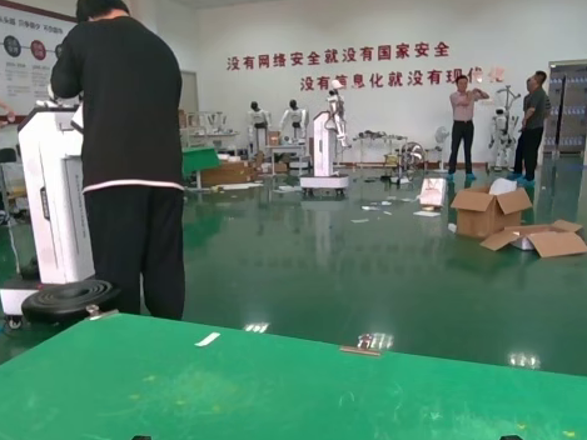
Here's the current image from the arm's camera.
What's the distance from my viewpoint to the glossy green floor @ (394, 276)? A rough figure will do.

Relative to the camera, the glossy green floor @ (394, 276) sits at a depth of 3.1 m.

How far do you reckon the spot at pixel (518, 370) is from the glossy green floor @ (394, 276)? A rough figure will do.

The real-world distance between the spot at pixel (518, 370) and the glossy green floor @ (394, 276) is approximately 2.3 m.

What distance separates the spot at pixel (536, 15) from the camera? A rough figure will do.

From the look of it, the spot at pixel (536, 15) is 6.3 m from the camera.

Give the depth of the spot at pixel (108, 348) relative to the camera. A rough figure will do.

The spot at pixel (108, 348) sits 0.9 m from the camera.

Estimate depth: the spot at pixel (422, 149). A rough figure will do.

The camera sees the spot at pixel (422, 149) at a depth of 6.8 m.

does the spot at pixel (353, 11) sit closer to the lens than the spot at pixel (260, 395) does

No.

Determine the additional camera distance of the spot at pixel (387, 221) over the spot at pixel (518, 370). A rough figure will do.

Behind the spot at pixel (518, 370), at a greater camera distance, sits the spot at pixel (387, 221), by 3.8 m.

